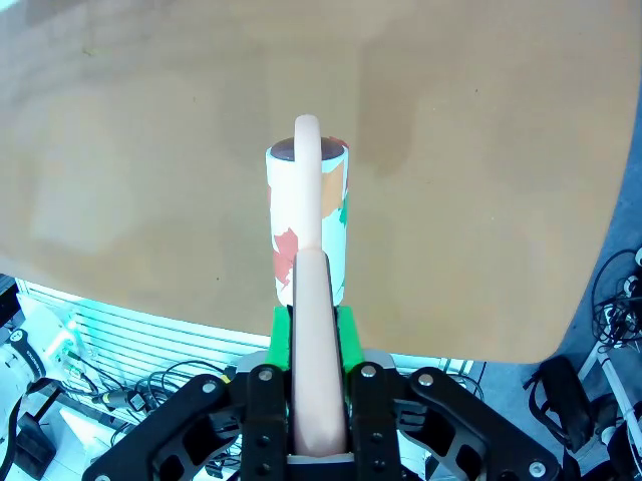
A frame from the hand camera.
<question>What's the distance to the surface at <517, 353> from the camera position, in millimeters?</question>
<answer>416</answer>
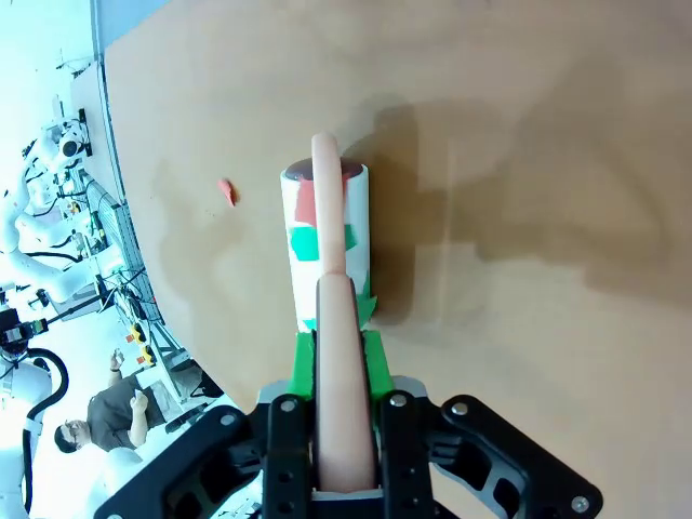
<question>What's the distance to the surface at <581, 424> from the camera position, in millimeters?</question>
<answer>162</answer>
